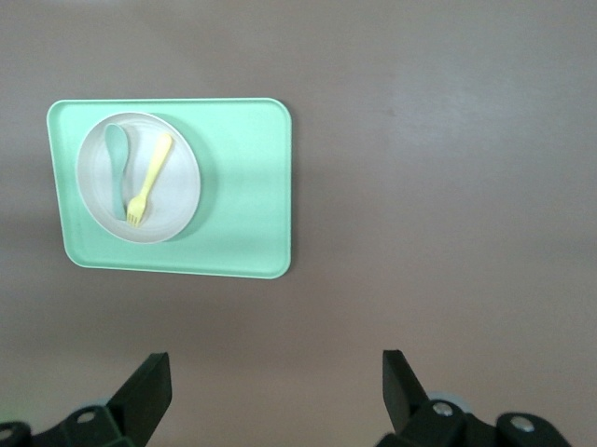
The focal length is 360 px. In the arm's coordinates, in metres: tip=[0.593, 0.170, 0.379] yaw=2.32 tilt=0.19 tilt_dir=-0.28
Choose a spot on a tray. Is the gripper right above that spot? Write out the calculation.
Tray: at (237, 233)
Spot straight below the gripper: (332, 210)
Offset right in the picture ≈ -0.146 m
Offset up in the picture ≈ -0.036 m
Picture right, in the arm's axes = (cos(yaw), sin(yaw)) = (cos(2.32), sin(2.32)) = (-0.681, 0.732)
Picture up, in the arm's axes = (-sin(yaw), cos(yaw)) = (-0.732, -0.681)
Move = offset right * picture right + offset up * picture up = -0.146 * (-0.681, 0.732) + (-0.036) * (-0.732, -0.681) = (0.126, -0.082) m
New position = tip + move = (0.593, 0.170) + (0.126, -0.082) = (0.719, 0.088) m
Length of the move = sqrt(0.126^2 + (-0.082)^2) = 0.150 m
Lined up (within 0.02 m)? 0.150 >= 0.02, so no
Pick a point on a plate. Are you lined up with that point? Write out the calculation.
Plate: at (173, 200)
Spot straight below the gripper: (332, 210)
Offset right in the picture ≈ -0.245 m
Offset up in the picture ≈ 0.014 m
Picture right, in the arm's axes = (cos(yaw), sin(yaw)) = (cos(2.32), sin(2.32)) = (-0.681, 0.732)
Picture up, in the arm's axes = (-sin(yaw), cos(yaw)) = (-0.732, -0.681)
Move = offset right * picture right + offset up * picture up = -0.245 * (-0.681, 0.732) + 0.014 * (-0.732, -0.681) = (0.157, -0.189) m
New position = tip + move = (0.593, 0.170) + (0.157, -0.189) = (0.750, -0.019) m
Length of the move = sqrt(0.157^2 + (-0.189)^2) = 0.246 m
Lined up (within 0.02 m)? 0.246 >= 0.02, so no
